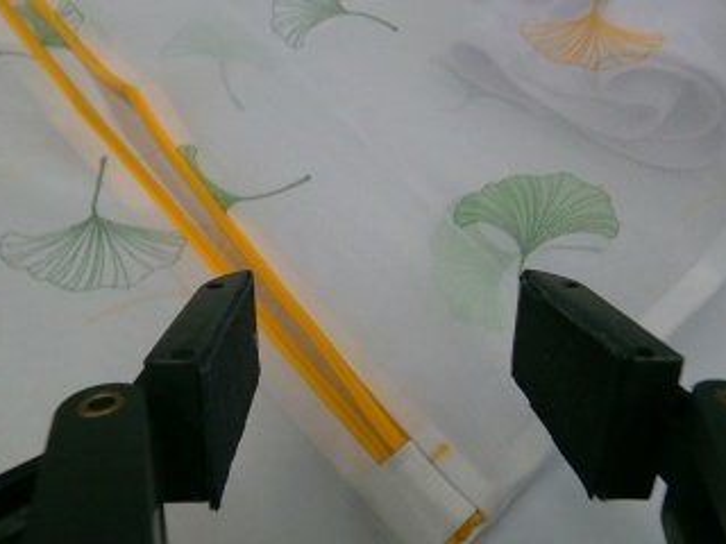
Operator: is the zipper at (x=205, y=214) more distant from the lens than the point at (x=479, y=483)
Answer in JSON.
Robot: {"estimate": true}
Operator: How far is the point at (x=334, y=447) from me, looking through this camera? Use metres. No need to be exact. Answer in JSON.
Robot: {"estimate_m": 0.15}
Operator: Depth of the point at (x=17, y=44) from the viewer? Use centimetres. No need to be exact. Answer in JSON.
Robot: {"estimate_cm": 22}
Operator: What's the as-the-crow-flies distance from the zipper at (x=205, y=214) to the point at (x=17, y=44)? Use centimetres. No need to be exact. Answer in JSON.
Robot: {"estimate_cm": 13}
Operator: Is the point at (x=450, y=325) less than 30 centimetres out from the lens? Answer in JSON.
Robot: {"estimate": true}
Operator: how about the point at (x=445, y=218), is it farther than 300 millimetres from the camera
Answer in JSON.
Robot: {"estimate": false}
